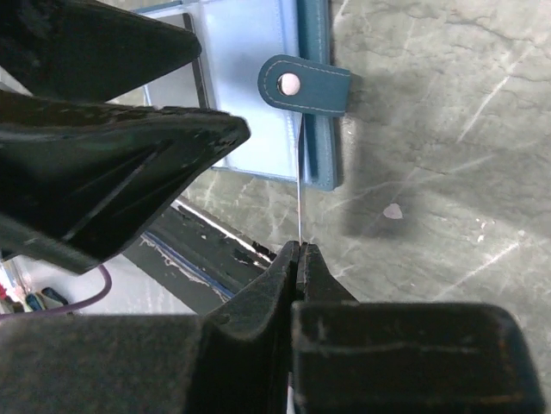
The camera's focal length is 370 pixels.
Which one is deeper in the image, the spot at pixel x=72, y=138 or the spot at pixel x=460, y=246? the spot at pixel x=460, y=246
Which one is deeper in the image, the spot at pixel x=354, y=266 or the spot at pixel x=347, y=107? the spot at pixel x=354, y=266
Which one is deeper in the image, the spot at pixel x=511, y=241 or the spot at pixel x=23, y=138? the spot at pixel x=511, y=241
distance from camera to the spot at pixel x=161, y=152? about 14.2 centimeters
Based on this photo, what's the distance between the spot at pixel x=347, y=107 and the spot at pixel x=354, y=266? about 9.3 centimeters
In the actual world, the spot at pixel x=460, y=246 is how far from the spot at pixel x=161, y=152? about 13.7 centimeters
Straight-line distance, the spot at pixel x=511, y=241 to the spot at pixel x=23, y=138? about 17.7 centimeters
